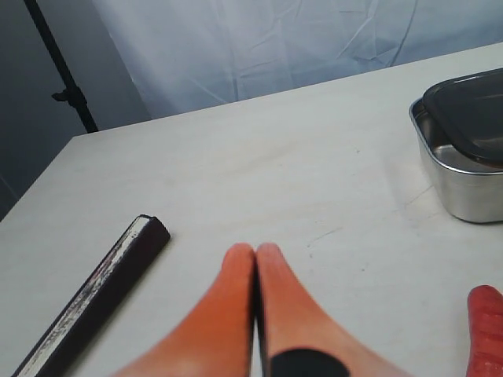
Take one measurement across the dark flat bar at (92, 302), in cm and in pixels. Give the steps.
Physical span ≈ 3.9 cm
Edges: (77, 291), (109, 316)
Span in the image = √((109 − 77)² + (316 − 291)²) = 41 px
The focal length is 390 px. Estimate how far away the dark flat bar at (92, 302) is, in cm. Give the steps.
Distance = focal length × physical span ÷ span in the image = 390 × 3.9 ÷ 41 = 37.1 cm
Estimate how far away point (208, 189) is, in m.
0.484
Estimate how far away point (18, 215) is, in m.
0.550
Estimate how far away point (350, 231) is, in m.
0.368
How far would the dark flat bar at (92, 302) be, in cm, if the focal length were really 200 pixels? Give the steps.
Distance = focal length × physical span ÷ span in the image = 200 × 3.9 ÷ 41 = 19.0 cm
